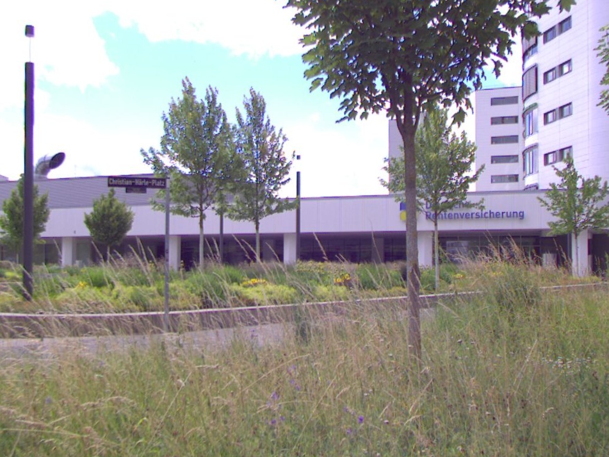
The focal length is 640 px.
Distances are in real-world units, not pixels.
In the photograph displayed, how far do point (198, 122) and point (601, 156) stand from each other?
36290 millimetres

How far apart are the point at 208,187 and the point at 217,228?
27.1m

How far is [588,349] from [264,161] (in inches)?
692

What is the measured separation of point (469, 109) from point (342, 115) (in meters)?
1.21

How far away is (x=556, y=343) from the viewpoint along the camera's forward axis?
7.18 meters

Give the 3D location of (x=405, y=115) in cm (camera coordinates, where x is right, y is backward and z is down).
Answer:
(93, -590, -100)

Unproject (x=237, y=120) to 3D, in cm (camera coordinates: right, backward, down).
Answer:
(-243, -2319, -374)

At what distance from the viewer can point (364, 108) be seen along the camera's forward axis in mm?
6244

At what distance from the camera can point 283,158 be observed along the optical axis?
79.2ft

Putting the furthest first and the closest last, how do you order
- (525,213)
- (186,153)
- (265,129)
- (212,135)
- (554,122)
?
(554,122)
(525,213)
(265,129)
(212,135)
(186,153)

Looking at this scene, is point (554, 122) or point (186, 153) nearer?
point (186, 153)

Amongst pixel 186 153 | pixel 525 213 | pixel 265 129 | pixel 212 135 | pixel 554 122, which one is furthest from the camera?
pixel 554 122

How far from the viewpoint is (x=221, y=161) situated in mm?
19725

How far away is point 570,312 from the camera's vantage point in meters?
7.62

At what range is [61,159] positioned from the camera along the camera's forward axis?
66.4 meters

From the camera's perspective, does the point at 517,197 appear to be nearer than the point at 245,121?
No

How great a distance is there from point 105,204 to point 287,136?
877 inches

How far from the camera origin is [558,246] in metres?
49.1

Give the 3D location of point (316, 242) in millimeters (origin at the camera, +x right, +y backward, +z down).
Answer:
(1092, -58323, 1247)

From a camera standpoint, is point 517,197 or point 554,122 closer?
point 517,197

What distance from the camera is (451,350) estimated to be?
6.45 m

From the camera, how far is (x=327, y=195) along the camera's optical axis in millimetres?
45156

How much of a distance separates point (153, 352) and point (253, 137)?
53.7 feet
